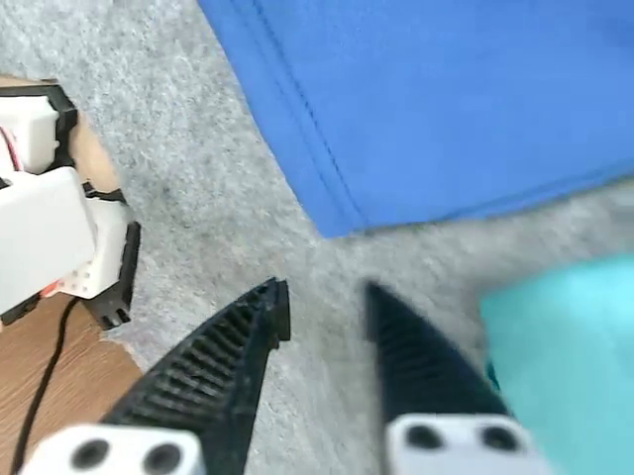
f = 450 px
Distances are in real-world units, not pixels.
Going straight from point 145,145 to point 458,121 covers 124 millimetres.
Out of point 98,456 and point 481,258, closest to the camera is point 98,456.
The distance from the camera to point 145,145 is 186 millimetres.
